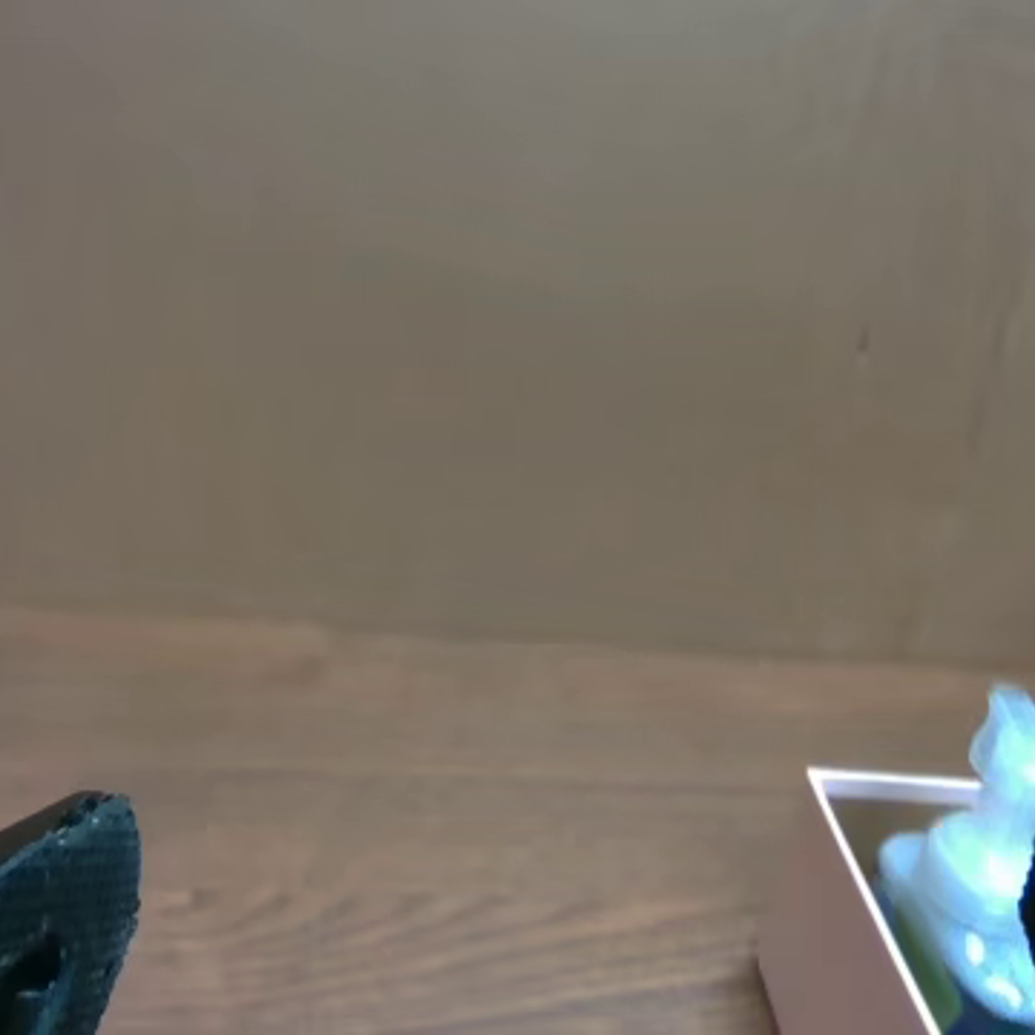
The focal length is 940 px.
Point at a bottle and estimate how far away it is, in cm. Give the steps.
Location: (955, 866)
Endpoints: (955, 978), (1008, 684)
Apparent size = √((1008 − 955)² + (978 − 684)²) = 299 px
Physical size ≈ 10.0 cm
Distance = focal length × physical size / apparent size = 940 × 10.0 / 299 = 31.4 cm
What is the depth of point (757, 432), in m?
0.624
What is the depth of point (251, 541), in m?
0.610
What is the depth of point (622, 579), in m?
0.655
